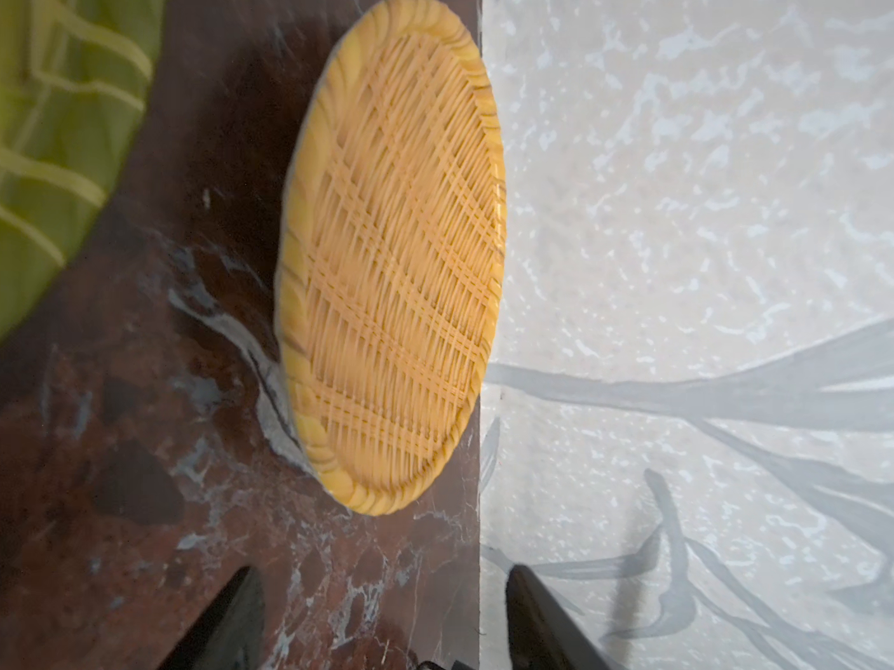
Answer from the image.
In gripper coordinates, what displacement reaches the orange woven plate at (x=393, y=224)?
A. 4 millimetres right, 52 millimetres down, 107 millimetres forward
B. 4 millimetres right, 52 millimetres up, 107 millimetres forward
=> B
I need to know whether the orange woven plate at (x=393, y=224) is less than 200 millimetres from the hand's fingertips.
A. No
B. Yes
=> B
